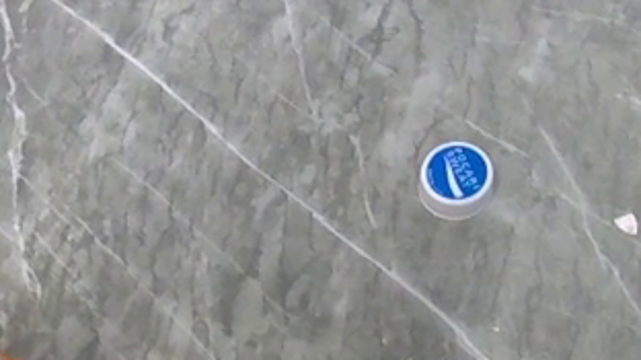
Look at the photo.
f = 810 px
1. Looking at the picture, what's the actual width of the blue cap at (457, 169)?
2.8 cm
2. What's the distance to the blue cap at (457, 169) from the camera position?
33.1 cm
